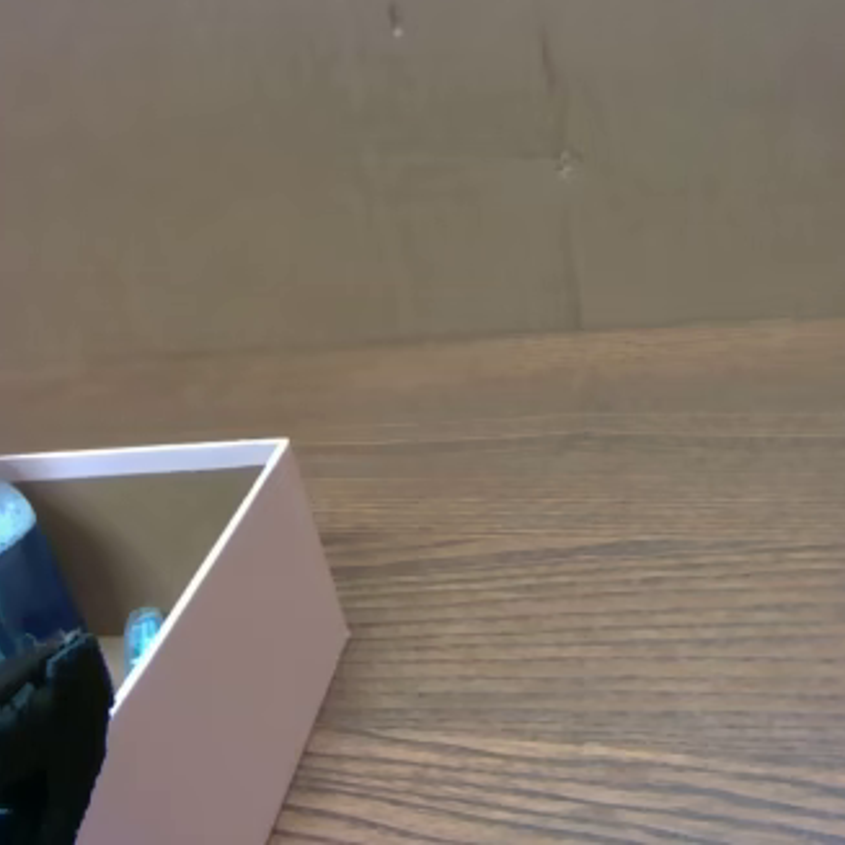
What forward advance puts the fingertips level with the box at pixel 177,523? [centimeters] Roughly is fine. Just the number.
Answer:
23
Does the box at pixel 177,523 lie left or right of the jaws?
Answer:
left
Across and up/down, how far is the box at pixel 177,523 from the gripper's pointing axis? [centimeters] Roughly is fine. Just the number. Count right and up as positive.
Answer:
(-14, -13)
